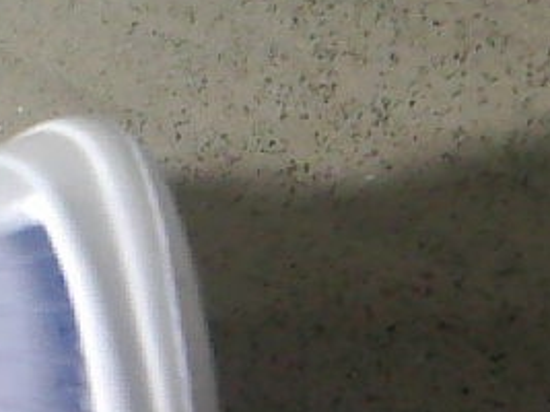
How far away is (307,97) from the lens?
14.38 inches

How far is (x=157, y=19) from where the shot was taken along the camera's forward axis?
46.6 cm

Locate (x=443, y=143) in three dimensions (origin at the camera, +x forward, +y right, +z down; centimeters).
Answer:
(31.0, 5.0, -1.9)

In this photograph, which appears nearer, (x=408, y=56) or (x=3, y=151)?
(x=3, y=151)

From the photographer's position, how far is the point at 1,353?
0.178 metres

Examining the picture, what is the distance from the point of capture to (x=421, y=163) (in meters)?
0.314

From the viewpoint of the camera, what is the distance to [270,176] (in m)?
0.368

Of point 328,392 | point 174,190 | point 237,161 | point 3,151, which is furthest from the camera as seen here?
point 174,190

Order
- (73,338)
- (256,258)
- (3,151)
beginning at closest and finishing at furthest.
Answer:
(3,151), (73,338), (256,258)

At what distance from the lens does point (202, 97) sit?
41.8 centimetres

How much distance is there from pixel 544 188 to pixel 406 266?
0.048 m

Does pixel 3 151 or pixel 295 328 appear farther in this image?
pixel 295 328

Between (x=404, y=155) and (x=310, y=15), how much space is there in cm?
8.4

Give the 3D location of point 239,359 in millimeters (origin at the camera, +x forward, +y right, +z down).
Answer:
(351, -12, 54)

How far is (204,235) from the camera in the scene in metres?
0.388

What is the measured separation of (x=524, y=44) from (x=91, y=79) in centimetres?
25.9

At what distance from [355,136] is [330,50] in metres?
0.041

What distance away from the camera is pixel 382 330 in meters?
0.306

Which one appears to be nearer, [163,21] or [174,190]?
[174,190]

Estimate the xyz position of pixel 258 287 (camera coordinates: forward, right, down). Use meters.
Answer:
(0.355, -0.006, 0.029)

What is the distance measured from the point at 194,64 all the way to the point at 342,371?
0.171 m

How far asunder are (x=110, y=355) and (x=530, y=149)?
204 mm

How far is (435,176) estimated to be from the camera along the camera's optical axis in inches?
12.14
